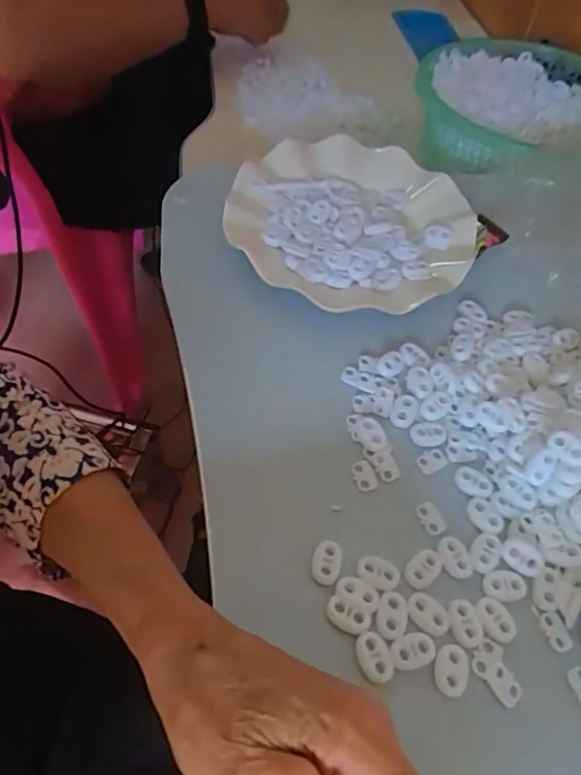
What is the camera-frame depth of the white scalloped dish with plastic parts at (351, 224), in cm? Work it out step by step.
Edges: (223, 224), (478, 224)
True size across the view ≈ 19.2 cm
Size in the image = 478 − 223 = 255 px
Focal length ≈ 550 px
Depth = focal length × true size / size in the image = 550 × 19.2 / 255 = 41.4 cm
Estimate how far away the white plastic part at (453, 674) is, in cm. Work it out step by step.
Edges: (451, 644), (451, 697)
True size across the view ≈ 2.5 cm
Size in the image = 697 − 644 = 53 px
Depth = focal length × true size / size in the image = 550 × 2.5 / 53 = 25.9 cm
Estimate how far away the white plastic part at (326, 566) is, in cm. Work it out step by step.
Edges: (329, 540), (323, 586)
True size across the view ≈ 2.4 cm
Size in the image = √((329 − 323)² + (586 − 540)²) = 46 px
Depth = focal length × true size / size in the image = 550 × 2.4 / 46 = 28.7 cm
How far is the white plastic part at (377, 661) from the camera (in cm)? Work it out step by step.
Edges: (363, 633), (385, 682)
True size across the view ≈ 2.5 cm
Size in the image = √((385 − 363)² + (682 − 633)²) = 54 px
Depth = focal length × true size / size in the image = 550 × 2.5 / 54 = 25.5 cm
